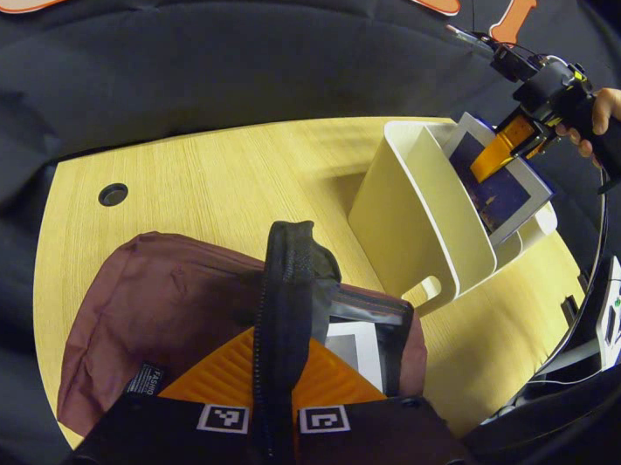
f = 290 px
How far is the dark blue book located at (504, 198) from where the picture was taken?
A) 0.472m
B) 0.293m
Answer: B)
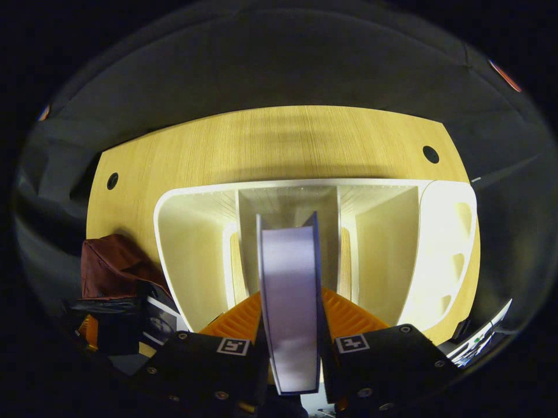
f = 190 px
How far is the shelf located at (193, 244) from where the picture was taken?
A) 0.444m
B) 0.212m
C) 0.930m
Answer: B)
